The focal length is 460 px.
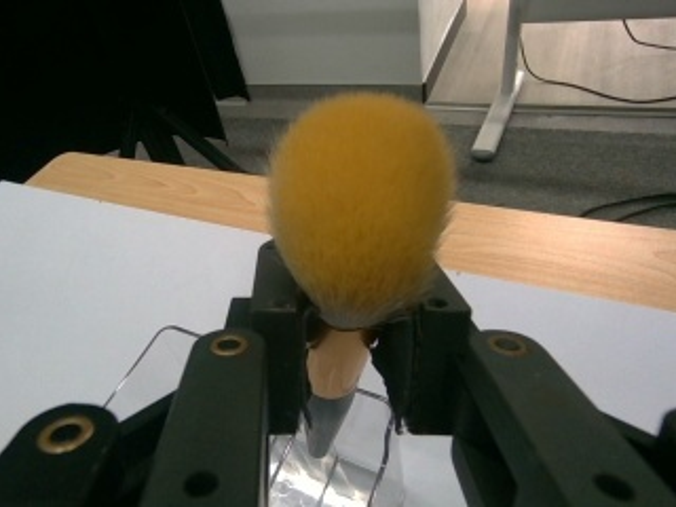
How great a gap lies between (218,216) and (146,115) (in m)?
1.180

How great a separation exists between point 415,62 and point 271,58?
22.95 inches

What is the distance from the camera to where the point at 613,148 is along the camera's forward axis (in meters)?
1.455

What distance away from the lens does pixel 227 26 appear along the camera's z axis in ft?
5.841

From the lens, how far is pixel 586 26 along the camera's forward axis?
198.8 centimetres

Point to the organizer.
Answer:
(339, 461)

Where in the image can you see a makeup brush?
(362, 208)

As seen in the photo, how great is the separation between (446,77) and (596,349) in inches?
69.53

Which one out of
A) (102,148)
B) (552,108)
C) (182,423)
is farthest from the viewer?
(552,108)

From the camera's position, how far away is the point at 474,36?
207.9cm

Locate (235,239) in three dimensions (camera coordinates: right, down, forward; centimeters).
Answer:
(-9.7, -1.3, 42.6)

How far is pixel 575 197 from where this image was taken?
133.6 centimetres

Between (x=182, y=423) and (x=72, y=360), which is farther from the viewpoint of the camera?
(x=72, y=360)

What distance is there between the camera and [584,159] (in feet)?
4.714

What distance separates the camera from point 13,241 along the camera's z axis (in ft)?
1.563

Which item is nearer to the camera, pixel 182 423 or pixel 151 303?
pixel 182 423

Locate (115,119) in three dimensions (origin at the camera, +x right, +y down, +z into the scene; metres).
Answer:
(-0.672, -0.405, 1.324)

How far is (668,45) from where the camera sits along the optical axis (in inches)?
70.46

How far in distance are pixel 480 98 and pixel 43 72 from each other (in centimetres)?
141.8
